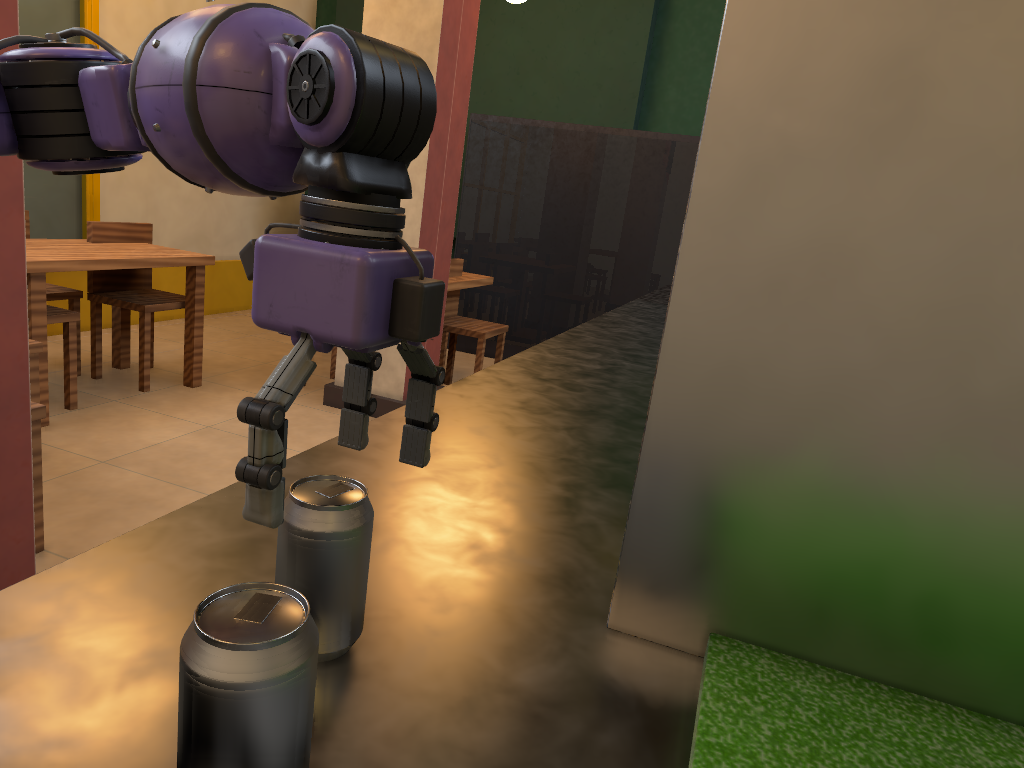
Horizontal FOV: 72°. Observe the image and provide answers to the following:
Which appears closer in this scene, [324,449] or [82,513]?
[324,449]

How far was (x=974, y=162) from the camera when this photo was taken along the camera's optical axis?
440mm

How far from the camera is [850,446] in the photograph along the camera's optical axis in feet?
1.623

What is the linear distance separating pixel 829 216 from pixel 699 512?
231mm

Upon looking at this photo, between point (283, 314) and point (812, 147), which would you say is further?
point (812, 147)

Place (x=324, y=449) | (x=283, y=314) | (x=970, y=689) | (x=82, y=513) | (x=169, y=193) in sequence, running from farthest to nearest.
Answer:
(x=169, y=193) > (x=82, y=513) > (x=324, y=449) > (x=970, y=689) > (x=283, y=314)

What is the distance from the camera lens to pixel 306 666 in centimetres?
33.7

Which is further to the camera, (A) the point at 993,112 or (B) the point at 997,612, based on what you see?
(B) the point at 997,612

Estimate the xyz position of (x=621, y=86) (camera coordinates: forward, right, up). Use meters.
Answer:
(5.616, 0.871, 2.366)

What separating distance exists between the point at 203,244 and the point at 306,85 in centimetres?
611.1

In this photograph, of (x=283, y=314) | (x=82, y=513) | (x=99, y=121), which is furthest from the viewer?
(x=82, y=513)

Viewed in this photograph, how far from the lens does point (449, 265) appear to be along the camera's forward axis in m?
4.134

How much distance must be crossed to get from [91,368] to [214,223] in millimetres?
2405

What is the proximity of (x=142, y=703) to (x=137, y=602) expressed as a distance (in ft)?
0.379

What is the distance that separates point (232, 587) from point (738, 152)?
0.415 meters

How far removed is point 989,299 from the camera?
451 millimetres

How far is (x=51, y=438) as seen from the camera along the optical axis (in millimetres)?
3070

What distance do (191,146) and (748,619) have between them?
1.699ft

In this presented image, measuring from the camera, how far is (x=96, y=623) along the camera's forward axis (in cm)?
50.1

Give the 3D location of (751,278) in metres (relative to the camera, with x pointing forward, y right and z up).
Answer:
(0.495, 0.168, 0.074)

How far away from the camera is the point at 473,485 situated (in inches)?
32.98

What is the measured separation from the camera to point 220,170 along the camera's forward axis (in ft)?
1.496

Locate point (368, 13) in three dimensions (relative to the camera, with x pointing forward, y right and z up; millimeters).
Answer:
(3561, -724, 1868)
